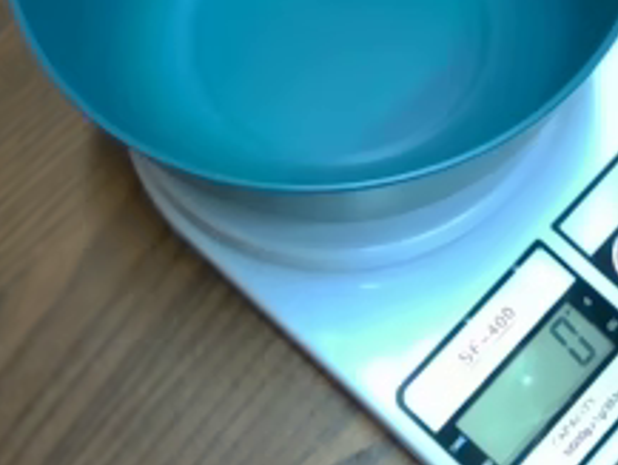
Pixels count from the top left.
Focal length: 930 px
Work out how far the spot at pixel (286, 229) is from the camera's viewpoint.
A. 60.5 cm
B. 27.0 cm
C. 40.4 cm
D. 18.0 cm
B
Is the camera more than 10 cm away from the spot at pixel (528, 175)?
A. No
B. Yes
B
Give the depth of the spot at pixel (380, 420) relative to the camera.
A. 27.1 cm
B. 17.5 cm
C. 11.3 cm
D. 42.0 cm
A
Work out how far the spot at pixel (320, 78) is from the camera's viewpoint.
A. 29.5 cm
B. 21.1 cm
A
